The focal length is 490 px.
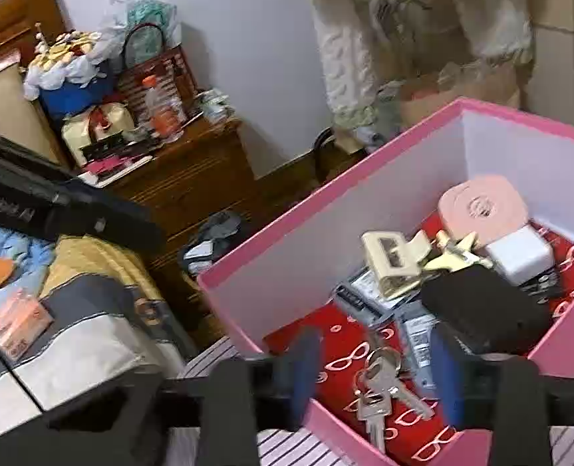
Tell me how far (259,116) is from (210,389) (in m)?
1.66

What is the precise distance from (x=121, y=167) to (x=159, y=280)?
307mm

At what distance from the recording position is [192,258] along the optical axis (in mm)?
1208

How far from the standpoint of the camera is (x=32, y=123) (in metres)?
1.19

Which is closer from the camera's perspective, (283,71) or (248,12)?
(248,12)

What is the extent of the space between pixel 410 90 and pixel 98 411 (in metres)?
1.33

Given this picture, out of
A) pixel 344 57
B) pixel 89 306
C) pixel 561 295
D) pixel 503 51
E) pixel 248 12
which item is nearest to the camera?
pixel 561 295

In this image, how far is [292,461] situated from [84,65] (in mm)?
1104

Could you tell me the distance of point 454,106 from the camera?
425 mm

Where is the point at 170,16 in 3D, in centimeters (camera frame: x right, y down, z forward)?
(-35.4, -61.3, 130.8)

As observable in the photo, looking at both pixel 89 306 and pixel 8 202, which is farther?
pixel 89 306

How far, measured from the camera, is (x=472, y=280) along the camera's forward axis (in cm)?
34.5

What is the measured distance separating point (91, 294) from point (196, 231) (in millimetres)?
394

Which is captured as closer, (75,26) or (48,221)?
(48,221)

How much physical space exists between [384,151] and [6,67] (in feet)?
3.93

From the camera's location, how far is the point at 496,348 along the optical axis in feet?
0.94

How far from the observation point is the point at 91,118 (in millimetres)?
1214

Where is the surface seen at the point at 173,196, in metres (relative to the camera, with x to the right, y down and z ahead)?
(-0.293, -0.092, 1.255)

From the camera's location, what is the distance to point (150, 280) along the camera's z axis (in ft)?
3.94

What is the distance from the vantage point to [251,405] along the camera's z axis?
0.260 ft

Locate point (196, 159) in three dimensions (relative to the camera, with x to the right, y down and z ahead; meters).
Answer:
(-0.234, -0.184, 1.246)

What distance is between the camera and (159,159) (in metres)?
1.19

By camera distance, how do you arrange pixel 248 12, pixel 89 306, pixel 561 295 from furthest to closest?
pixel 248 12
pixel 89 306
pixel 561 295
